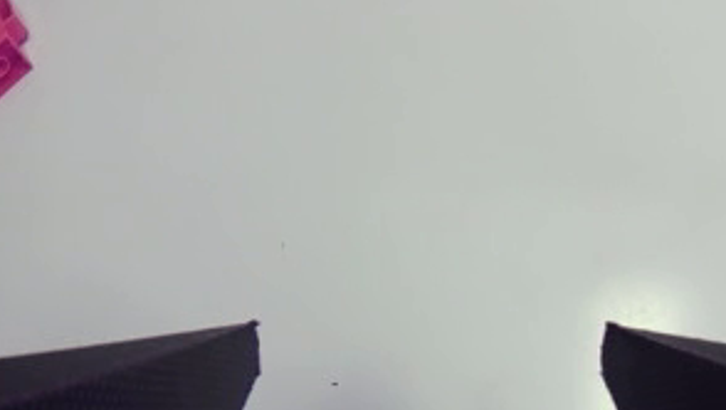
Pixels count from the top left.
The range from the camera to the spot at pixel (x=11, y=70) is 26.6 cm.
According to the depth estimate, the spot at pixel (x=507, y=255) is 21.9 cm from the camera.
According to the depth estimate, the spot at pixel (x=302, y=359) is 20.9 cm from the camera.
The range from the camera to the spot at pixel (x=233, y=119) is 25.1 cm.
